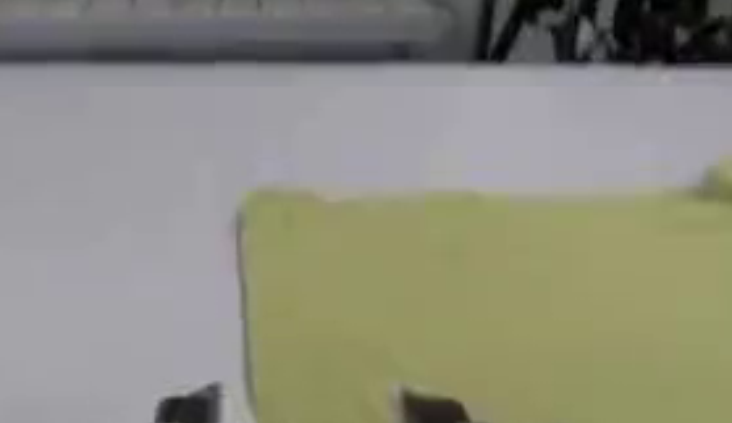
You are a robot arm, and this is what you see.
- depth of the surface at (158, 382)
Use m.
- 0.340 meters
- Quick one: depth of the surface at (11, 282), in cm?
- 39.7 centimeters
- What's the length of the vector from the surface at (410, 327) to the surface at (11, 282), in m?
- 0.189 meters
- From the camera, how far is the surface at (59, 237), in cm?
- 43.9 centimeters
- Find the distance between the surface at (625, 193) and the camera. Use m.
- 0.532 meters
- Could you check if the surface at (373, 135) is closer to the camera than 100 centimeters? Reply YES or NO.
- YES
